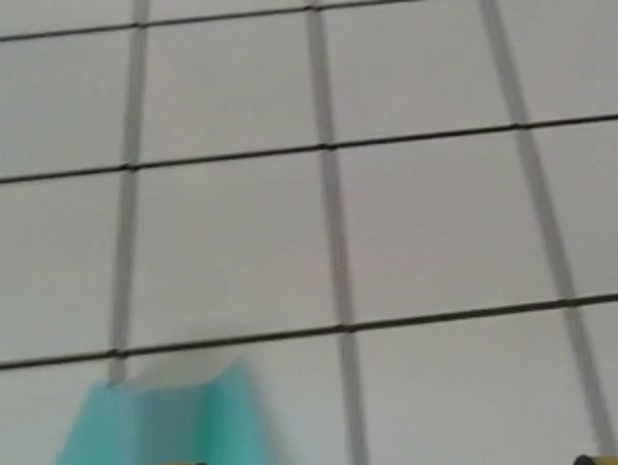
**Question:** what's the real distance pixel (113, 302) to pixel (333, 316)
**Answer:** about 0.101 meters

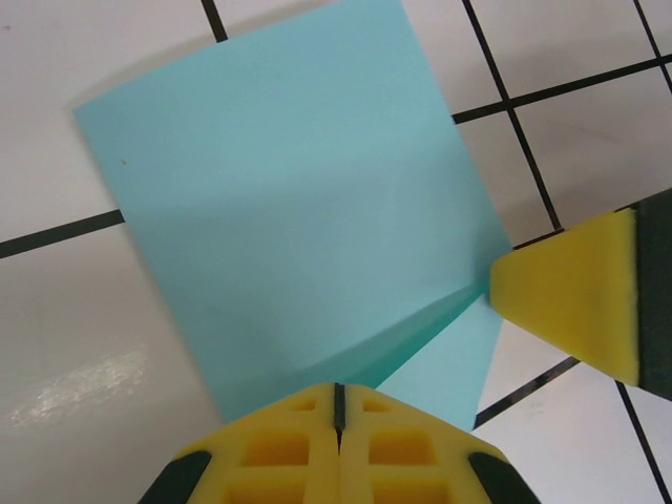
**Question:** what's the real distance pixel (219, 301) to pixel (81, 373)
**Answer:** about 0.039 meters

